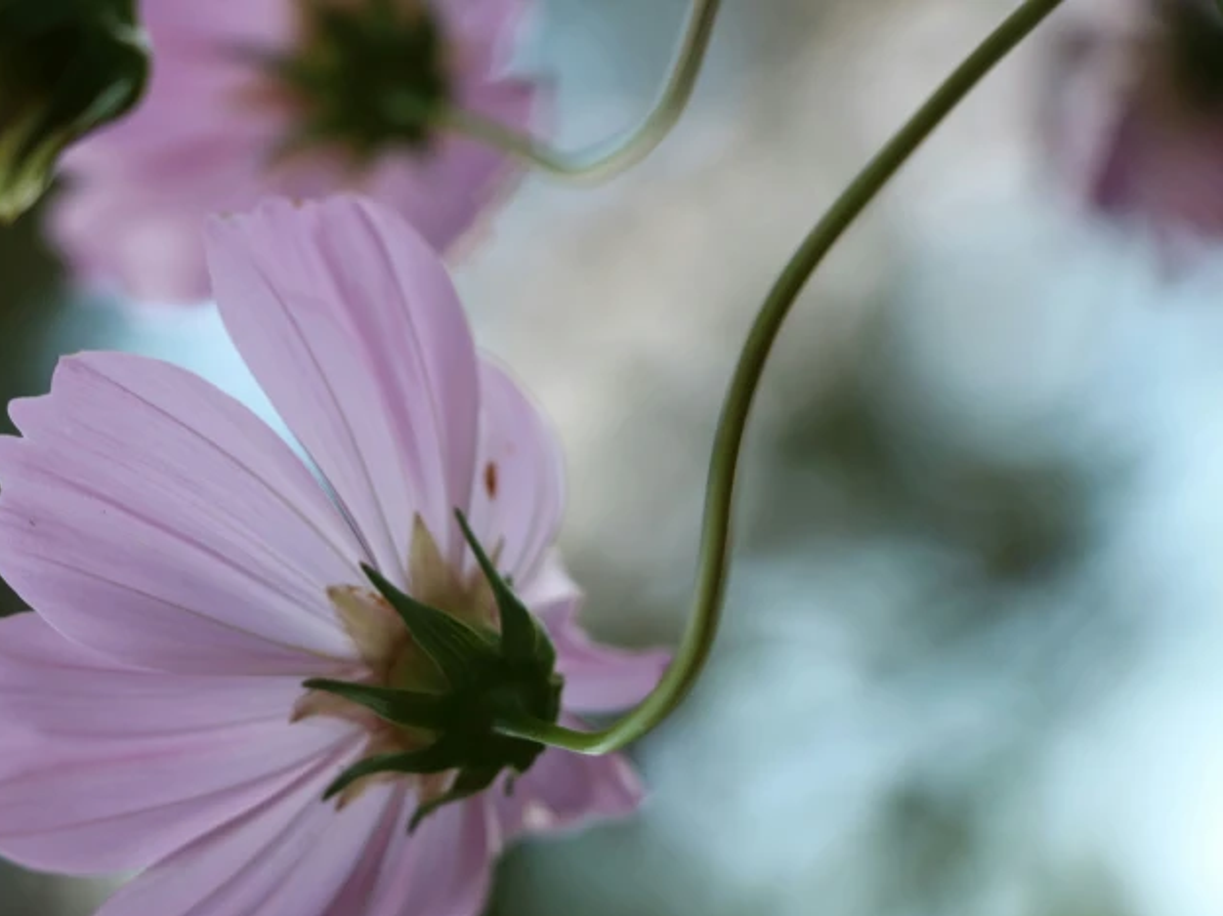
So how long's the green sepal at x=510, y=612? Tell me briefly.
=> around 14 millimeters
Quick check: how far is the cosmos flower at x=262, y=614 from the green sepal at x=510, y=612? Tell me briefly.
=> Straight line: 19 millimeters.
